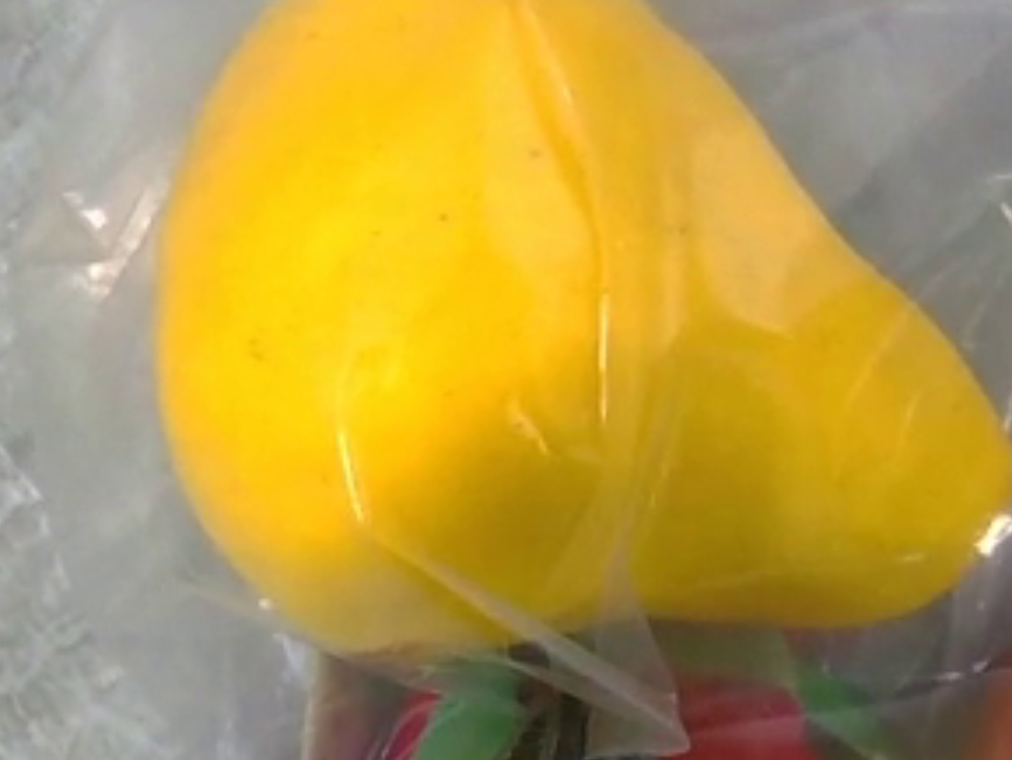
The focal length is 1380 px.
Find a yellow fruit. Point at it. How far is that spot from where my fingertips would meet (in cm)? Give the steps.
Where the fingertips would meet: pixel (592, 736), depth ≈ 14.9 cm
Yellow fruit: pixel (530, 355), depth ≈ 11.9 cm
Forward = object depth - fingertip depth = 11.9 - 14.9 = -3.0 cm
Right of the fingertips ≈ -0.4 cm
Down from the fingertips ≈ -3.7 cm
Total distance = √(forward² + right² + down²) = √((-3.0)² + (-0.4)² + (-3.7)²) = 4.8 cm
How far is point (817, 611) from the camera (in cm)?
14.2
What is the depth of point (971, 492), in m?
0.140
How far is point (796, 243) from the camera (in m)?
0.135
